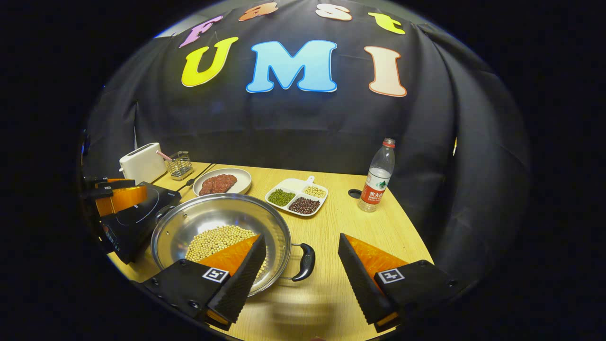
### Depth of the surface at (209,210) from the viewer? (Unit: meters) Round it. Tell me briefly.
I'd say 0.29m.

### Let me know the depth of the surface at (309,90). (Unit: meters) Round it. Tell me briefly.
The surface at (309,90) sits about 0.49m away.

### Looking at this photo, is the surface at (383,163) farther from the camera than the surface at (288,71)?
No

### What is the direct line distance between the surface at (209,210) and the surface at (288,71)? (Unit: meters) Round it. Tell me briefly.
It's about 0.58m.

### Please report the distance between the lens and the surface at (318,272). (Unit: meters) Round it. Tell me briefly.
0.23m from the camera.

